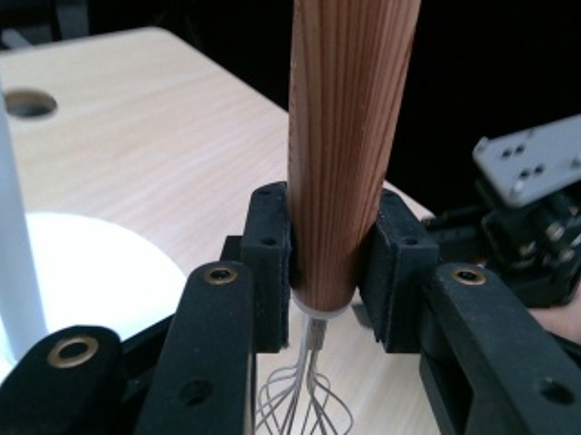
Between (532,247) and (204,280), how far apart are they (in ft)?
0.71

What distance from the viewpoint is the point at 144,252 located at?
0.998ft

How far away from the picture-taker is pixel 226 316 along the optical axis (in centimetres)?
6.4

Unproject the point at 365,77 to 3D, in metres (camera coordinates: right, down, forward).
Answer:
(0.013, -0.025, 0.069)

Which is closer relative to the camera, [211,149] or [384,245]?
[384,245]

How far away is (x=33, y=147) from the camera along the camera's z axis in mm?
353

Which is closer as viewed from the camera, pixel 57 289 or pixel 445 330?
pixel 445 330

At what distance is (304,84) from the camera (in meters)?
0.07

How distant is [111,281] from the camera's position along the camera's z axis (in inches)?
11.08

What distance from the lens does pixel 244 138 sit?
0.46 metres

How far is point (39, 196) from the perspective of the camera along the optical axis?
0.32 meters

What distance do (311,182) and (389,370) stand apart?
281 mm

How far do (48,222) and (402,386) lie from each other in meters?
0.30

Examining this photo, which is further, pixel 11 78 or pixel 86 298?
pixel 11 78

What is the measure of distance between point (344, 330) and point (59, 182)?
0.895 ft

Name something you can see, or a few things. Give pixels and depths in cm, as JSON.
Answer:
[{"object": "brown wooden handle", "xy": [349, 136], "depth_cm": 7.6}]

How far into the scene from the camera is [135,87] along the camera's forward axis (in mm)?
460

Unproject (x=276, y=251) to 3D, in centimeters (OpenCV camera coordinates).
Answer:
(-0.3, 0.7, 8.2)
